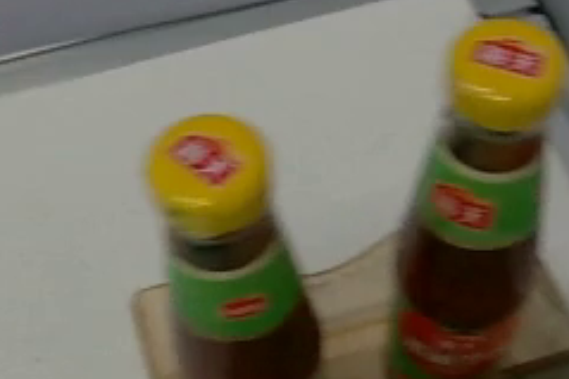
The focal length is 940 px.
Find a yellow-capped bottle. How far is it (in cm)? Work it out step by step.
Pixel: (244, 318)
Edges: (171, 282), (287, 247)
Apparent size = √((287 − 171)² + (282 − 247)²) = 121 px
Actual size ≈ 3.4 cm
Distance from the camera = focal length × actual size / apparent size = 940 × 3.4 / 121 = 26.4 cm
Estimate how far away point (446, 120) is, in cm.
27.1
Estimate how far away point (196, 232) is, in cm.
23.8
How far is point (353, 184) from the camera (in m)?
0.472
